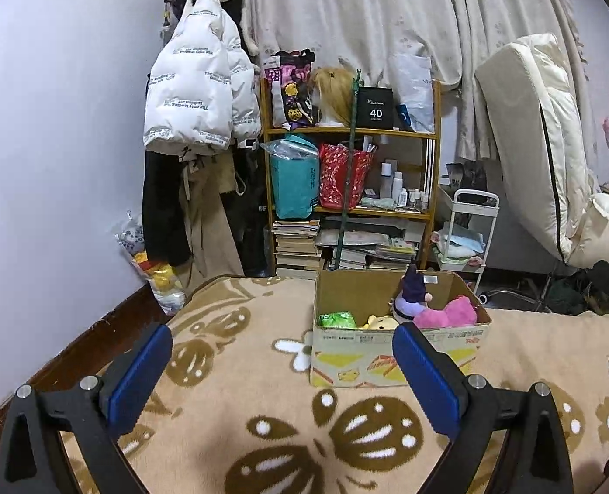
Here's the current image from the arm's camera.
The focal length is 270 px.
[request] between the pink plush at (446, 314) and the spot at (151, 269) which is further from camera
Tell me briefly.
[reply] The farther one is the spot at (151, 269).
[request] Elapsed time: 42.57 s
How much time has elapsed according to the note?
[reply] The elapsed time is 42.57 s.
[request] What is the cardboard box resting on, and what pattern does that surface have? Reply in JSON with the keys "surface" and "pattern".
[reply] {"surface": "tan blanket", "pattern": "brown and white flowers"}
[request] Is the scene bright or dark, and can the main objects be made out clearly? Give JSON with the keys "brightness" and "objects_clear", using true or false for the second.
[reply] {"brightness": "bright", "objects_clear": true}
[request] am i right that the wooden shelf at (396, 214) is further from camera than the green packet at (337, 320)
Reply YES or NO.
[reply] YES
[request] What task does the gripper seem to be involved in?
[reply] Putting toys into or taking them out of a box
